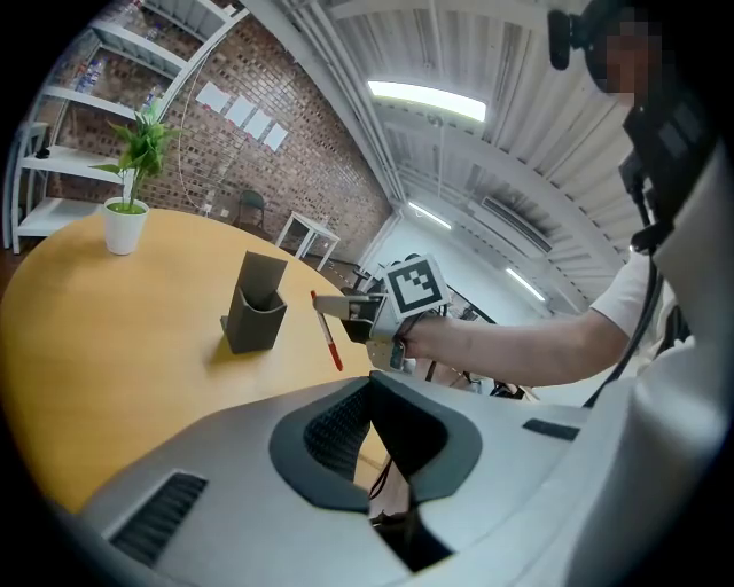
range to the holder at pixel [256, 317] (cm): 25.2
point [361, 184] depth (cm): 334.9
point [282, 288] z-depth (cm): 51.6
point [354, 165] / the holder at pixel [256, 317] distance (cm): 354.1
